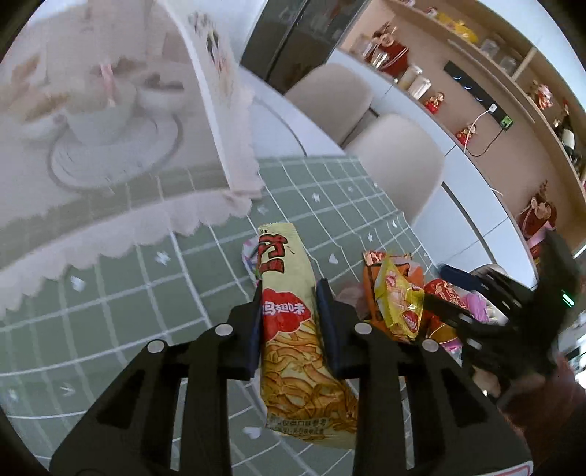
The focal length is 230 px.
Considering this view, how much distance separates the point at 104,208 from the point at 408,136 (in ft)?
3.12

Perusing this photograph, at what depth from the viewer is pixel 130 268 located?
6.97 inches

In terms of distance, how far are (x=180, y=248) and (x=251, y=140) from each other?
241 mm

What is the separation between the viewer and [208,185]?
0.27 metres

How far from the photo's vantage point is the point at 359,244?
337 mm

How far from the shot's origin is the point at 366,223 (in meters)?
0.38

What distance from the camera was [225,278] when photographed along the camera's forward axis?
220 mm

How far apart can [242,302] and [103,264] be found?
15.1 cm

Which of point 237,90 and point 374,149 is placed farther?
point 374,149

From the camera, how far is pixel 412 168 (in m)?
0.80

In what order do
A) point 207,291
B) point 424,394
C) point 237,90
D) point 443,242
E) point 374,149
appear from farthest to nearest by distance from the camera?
point 443,242 > point 374,149 > point 237,90 > point 207,291 > point 424,394

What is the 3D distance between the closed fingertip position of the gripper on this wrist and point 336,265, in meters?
0.17

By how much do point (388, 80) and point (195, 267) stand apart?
3.855 feet

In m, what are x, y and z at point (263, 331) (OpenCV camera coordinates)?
(-0.011, 0.042, 0.089)

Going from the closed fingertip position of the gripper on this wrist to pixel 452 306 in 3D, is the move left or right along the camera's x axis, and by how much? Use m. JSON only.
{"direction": "right", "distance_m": 0.144}

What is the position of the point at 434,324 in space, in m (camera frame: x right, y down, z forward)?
(0.192, 0.122, 0.238)

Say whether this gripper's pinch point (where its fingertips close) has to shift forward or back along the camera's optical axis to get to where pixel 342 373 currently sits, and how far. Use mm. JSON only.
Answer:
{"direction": "back", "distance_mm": 67}

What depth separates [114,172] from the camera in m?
0.22

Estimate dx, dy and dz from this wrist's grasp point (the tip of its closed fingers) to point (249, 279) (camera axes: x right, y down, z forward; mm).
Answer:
(-43, 14, 101)

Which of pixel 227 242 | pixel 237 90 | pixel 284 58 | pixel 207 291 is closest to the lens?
pixel 207 291

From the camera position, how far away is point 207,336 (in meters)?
0.07

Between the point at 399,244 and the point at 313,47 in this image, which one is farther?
the point at 313,47

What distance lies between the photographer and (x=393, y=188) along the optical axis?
85.6 centimetres

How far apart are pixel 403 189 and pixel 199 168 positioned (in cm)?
82.3

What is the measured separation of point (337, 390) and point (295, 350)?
23mm

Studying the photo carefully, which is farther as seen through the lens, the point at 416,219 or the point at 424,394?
the point at 416,219

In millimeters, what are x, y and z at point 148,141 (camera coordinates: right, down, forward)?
(-212, -137, 266)
